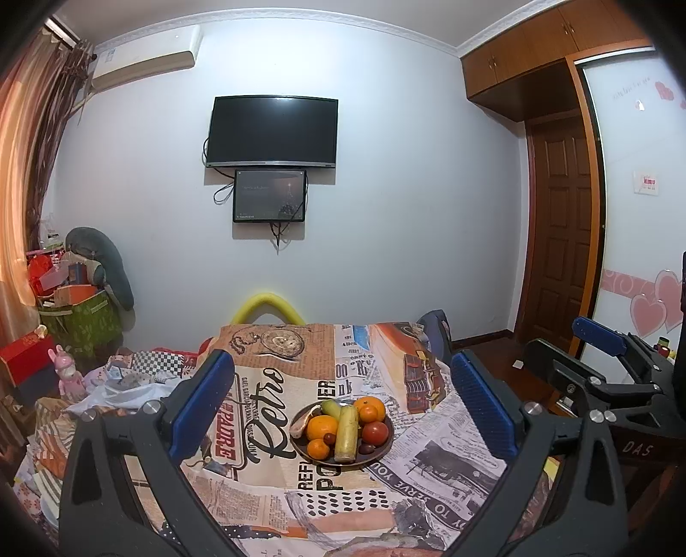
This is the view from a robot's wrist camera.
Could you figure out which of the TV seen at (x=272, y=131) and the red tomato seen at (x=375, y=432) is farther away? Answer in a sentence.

Of the two, the TV seen at (x=272, y=131) and the red tomato seen at (x=375, y=432), the farther is the TV.

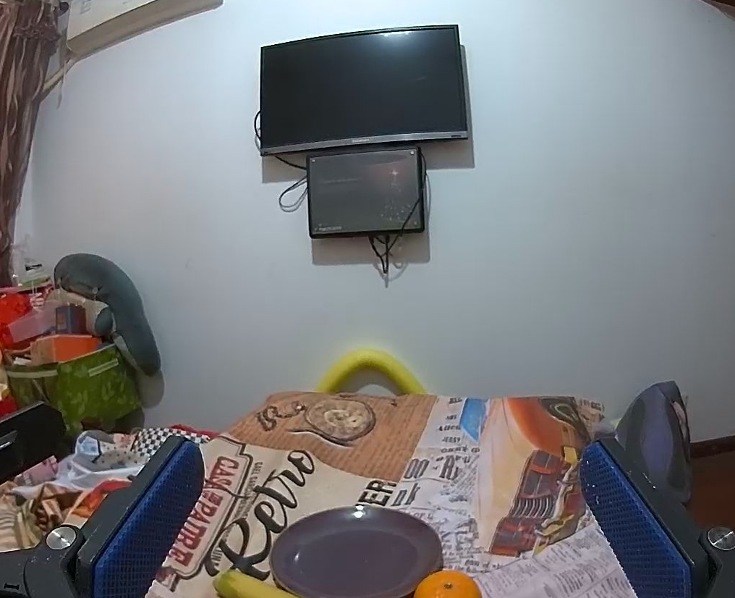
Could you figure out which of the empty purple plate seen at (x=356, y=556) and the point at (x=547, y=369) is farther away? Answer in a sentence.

Of the two, the empty purple plate seen at (x=356, y=556) and the point at (x=547, y=369), the farther is the point at (x=547, y=369).

